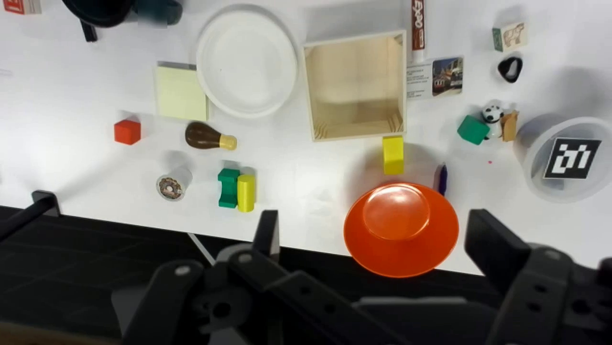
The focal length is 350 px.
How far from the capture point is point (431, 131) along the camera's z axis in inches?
21.39

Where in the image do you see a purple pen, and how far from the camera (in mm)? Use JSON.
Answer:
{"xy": [442, 180], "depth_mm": 563}

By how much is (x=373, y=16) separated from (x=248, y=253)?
0.449m

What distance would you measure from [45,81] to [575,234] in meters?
0.930

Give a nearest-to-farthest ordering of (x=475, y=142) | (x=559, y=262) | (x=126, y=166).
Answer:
(x=559, y=262) < (x=475, y=142) < (x=126, y=166)

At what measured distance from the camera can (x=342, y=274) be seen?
1717mm

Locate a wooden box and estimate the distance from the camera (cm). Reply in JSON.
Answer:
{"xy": [354, 72], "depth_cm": 51.5}

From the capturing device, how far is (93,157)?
0.647 meters

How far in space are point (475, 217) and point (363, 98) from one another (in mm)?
403

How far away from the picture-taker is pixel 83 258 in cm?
185.2

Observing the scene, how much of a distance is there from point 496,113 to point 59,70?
0.686 metres

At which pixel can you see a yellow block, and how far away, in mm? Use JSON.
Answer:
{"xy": [393, 155], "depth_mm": 536}

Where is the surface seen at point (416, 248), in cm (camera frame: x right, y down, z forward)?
(18.7, 12.8, 60.8)

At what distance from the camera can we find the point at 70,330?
84.71 inches

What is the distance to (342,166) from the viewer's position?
591 millimetres

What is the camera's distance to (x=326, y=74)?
1.709 feet

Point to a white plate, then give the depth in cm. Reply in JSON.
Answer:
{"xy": [246, 62], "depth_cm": 53.1}

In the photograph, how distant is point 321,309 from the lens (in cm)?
8.4

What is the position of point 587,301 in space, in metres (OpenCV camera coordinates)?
(0.088, 0.040, 0.110)

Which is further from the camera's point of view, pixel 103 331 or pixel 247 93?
pixel 103 331

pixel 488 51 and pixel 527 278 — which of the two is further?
pixel 488 51
